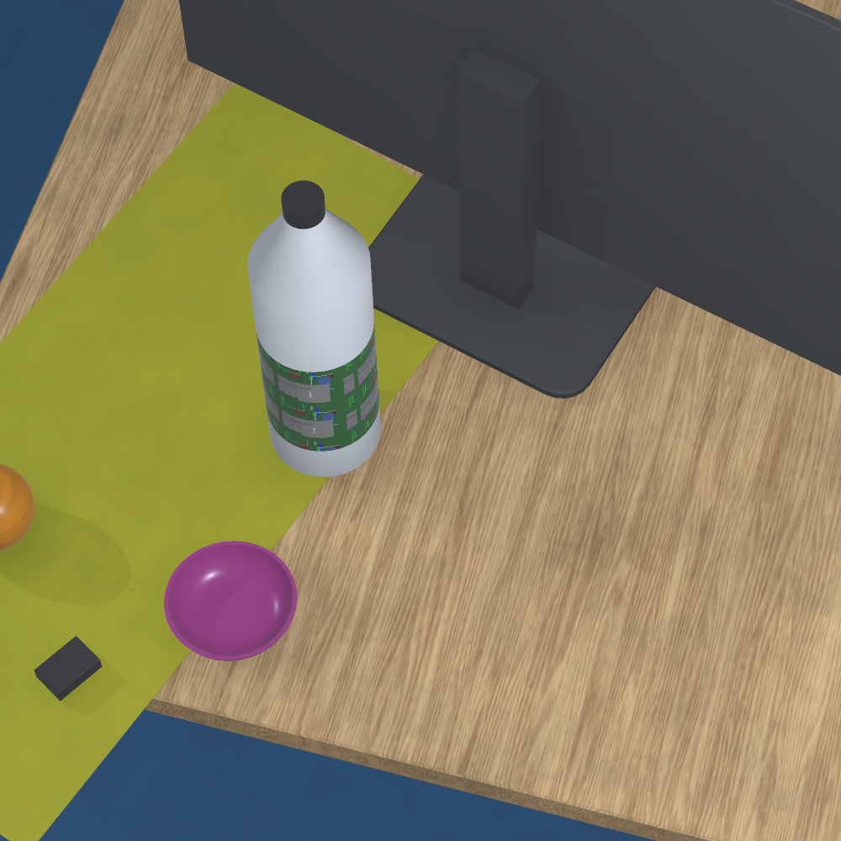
The z-distance from the camera to the bottle seen at <316, 335> is 1.9 m.
From the block seen at <68, 668> to the monitor seen at <576, 155> it is 0.5 m.
The scene depth at the monitor seen at <576, 155> is 1.9 m.
